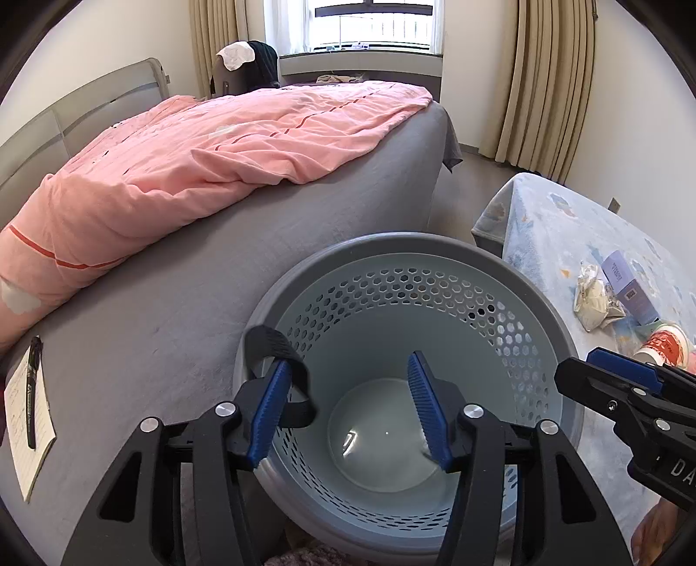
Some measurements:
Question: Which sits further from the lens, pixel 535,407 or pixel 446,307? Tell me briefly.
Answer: Pixel 446,307.

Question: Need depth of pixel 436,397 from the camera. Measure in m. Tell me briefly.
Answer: 0.086 metres.

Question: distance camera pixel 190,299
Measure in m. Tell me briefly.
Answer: The depth is 0.192 metres.

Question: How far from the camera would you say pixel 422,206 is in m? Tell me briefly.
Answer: Roughly 0.606 metres.

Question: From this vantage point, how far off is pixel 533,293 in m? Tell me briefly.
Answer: Its depth is about 0.199 metres.

